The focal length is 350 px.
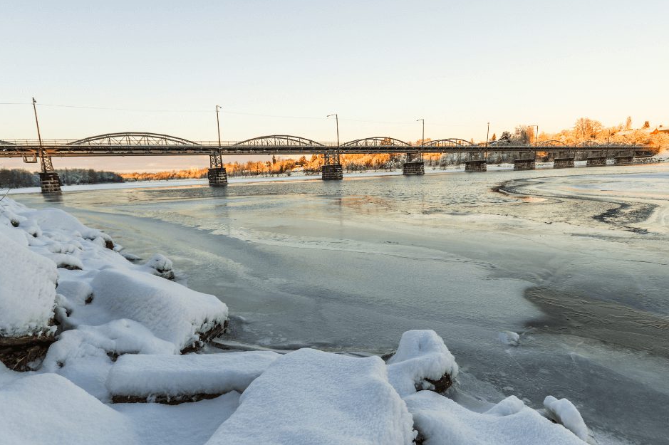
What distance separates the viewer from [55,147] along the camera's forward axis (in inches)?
2176

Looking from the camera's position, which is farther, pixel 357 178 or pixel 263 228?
pixel 357 178

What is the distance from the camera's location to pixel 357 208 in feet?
60.6

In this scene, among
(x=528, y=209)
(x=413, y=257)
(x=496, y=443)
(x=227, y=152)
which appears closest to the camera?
(x=496, y=443)

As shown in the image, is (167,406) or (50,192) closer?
(167,406)

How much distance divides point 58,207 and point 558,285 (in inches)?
1266

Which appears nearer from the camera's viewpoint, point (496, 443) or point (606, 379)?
point (496, 443)

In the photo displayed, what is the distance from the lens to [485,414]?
7.95 feet

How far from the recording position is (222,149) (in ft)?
226

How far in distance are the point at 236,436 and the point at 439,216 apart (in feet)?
45.1

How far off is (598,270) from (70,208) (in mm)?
30088

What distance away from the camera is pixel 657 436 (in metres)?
2.58

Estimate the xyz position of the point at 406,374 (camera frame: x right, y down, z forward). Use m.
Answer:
(0.59, 1.25, 2.88)

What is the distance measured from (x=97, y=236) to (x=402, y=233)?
8.44m

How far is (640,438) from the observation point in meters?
2.55

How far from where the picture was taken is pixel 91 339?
3.52m

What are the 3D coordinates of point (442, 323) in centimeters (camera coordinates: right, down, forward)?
(144, 135, 466)

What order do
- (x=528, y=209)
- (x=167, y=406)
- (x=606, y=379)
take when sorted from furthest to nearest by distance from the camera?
(x=528, y=209), (x=606, y=379), (x=167, y=406)

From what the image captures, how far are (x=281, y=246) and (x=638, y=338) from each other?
760cm

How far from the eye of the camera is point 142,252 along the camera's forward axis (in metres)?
9.87

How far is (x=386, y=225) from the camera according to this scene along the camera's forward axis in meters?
12.7

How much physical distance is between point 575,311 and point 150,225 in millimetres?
15215

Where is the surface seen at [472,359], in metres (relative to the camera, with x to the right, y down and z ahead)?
(1.49, 1.47, 3.75)
